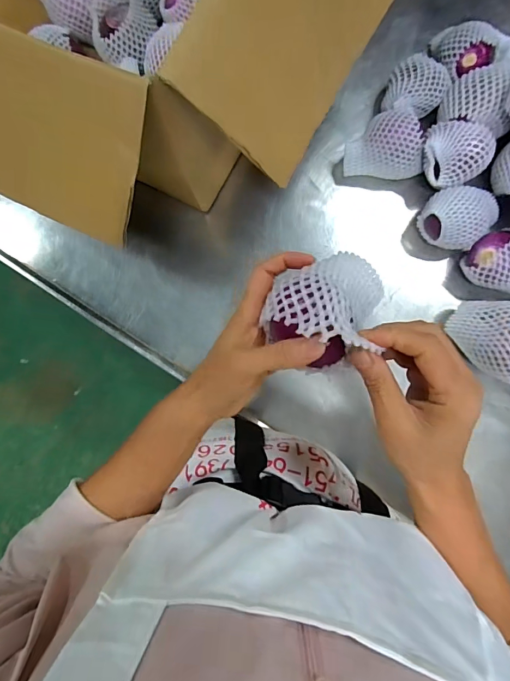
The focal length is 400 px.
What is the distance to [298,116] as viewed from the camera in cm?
36.8

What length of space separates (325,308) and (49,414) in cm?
139.4

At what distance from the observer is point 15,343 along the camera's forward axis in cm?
142.8

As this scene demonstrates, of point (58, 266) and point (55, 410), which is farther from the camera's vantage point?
point (55, 410)

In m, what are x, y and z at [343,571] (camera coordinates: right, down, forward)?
(0.051, 0.135, 0.253)

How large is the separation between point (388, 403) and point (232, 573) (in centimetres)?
13.6

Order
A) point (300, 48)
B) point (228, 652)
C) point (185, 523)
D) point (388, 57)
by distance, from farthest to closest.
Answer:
point (388, 57), point (300, 48), point (185, 523), point (228, 652)

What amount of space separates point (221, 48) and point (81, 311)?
0.40 metres

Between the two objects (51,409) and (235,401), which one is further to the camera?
(51,409)

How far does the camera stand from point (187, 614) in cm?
19.9

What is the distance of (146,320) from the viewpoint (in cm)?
55.8

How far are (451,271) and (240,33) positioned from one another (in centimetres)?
39.1

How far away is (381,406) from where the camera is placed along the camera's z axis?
0.27 meters

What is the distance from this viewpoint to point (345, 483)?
42.7cm

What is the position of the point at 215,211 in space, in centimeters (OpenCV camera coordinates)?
(-6.1, -19.5, 57.8)

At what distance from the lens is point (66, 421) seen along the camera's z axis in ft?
4.55

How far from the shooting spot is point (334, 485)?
411 mm

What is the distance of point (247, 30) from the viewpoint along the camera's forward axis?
31.8 centimetres

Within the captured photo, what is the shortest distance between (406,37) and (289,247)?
0.34 meters

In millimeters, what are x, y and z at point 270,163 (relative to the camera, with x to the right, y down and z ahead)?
(14, -167, 365)

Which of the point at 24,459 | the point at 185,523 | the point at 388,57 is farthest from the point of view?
the point at 24,459

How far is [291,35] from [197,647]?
1.445 feet

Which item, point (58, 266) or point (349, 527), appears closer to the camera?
point (349, 527)
